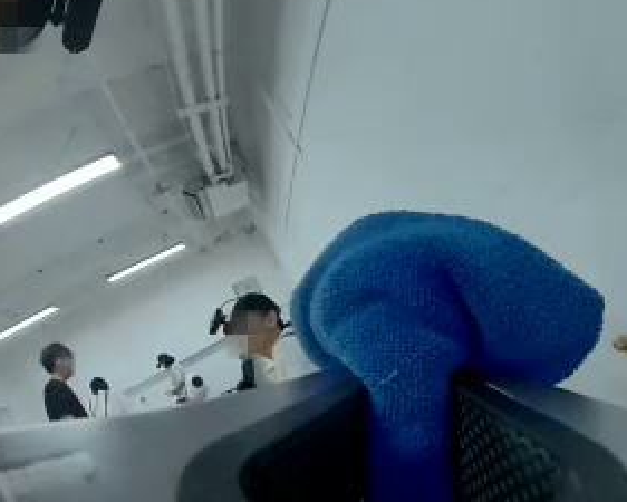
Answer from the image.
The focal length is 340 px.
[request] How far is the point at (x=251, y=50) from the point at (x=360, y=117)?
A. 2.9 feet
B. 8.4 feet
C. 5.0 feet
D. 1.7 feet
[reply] C. 5.0 feet
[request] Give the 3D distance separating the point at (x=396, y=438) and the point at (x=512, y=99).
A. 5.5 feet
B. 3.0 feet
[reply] B. 3.0 feet
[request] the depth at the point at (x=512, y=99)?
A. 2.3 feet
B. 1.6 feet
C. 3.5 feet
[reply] A. 2.3 feet
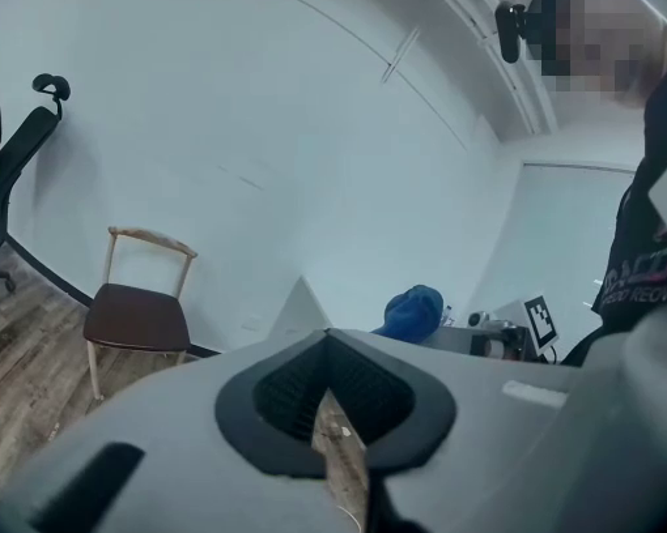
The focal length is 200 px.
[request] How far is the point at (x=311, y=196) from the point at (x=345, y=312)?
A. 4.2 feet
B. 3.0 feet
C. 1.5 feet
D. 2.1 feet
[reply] D. 2.1 feet
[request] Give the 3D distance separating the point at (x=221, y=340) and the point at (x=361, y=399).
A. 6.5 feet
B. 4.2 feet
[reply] B. 4.2 feet
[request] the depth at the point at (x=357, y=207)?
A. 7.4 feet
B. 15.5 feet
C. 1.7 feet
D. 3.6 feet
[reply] D. 3.6 feet
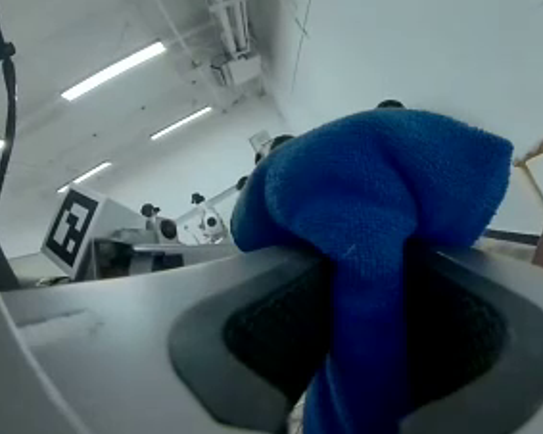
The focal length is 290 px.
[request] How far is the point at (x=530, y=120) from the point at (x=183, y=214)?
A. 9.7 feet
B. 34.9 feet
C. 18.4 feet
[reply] C. 18.4 feet
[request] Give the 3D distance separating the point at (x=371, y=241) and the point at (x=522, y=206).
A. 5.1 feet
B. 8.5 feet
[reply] A. 5.1 feet
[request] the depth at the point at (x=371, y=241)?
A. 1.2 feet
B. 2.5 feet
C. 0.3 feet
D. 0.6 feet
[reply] C. 0.3 feet
